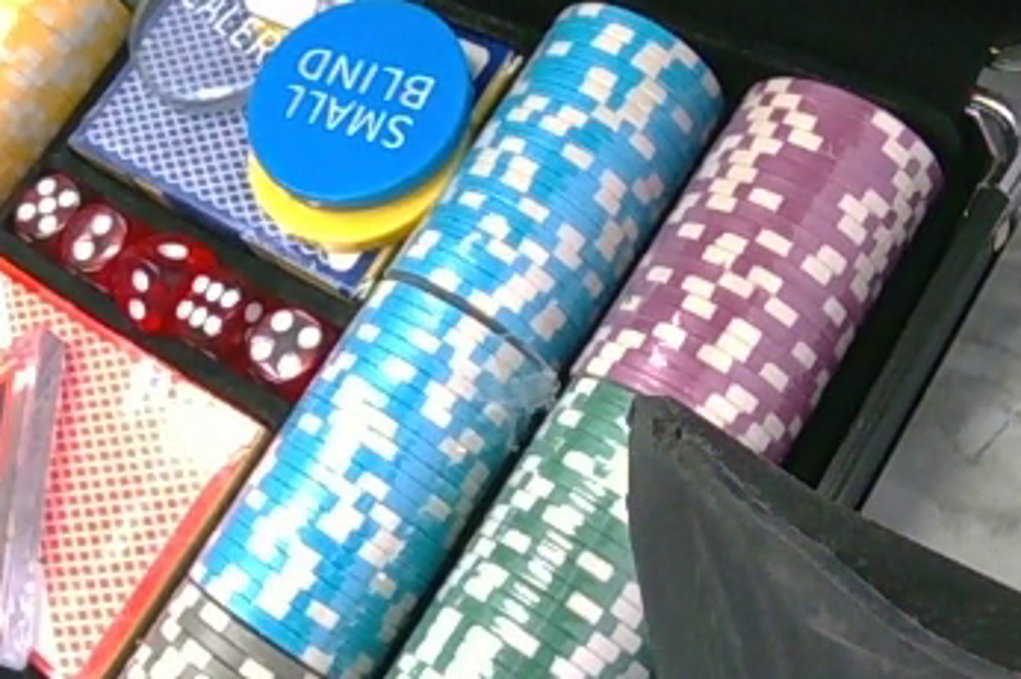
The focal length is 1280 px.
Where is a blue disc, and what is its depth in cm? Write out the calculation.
Pixel: (361, 90)
Edges: (258, 155), (462, 53)
Span in pixels = sqrt((462 - 258)**2 + (155 - 53)**2) = 228 px
Actual span ~ 4.8 cm
Depth = focal length * actual span / span in pixels = 1280 * 4.8 / 228 = 26.9 cm
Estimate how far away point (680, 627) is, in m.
0.12
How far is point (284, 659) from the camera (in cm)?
22.1
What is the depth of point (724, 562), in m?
0.11
